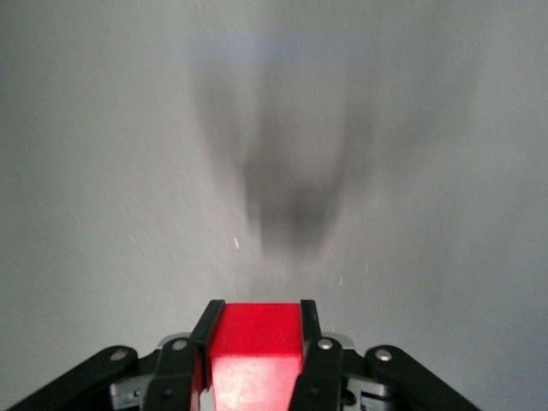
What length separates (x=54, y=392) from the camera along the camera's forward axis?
0.304 ft

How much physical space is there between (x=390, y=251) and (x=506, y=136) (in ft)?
0.286

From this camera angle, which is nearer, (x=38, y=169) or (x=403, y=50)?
(x=403, y=50)

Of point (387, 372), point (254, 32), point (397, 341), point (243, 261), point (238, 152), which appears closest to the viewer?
point (387, 372)

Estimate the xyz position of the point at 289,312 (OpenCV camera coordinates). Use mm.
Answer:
(6, 46, 145)

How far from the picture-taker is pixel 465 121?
17.1 centimetres

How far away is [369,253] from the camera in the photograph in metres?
0.200

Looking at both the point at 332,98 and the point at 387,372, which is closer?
the point at 387,372

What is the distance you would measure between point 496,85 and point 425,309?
138 millimetres

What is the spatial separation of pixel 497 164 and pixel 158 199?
18.9cm

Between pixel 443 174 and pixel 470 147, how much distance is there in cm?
1.9

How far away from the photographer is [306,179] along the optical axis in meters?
0.183

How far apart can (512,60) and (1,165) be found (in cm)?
27.4

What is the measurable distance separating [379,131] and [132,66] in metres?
0.130

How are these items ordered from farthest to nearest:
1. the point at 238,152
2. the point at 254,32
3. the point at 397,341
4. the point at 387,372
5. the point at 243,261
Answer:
the point at 397,341 → the point at 243,261 → the point at 238,152 → the point at 254,32 → the point at 387,372

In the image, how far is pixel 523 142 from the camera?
17.5 centimetres

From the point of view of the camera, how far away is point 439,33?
0.157 metres

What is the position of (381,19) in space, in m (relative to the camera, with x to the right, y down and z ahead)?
(0.050, -0.088, 0.155)

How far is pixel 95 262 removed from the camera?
204 mm

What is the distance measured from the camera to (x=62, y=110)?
0.562 ft

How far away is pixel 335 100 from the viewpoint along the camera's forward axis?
16.8 centimetres

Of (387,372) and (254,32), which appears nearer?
(387,372)

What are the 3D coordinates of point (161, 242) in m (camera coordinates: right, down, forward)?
(-0.069, 0.022, 0.199)
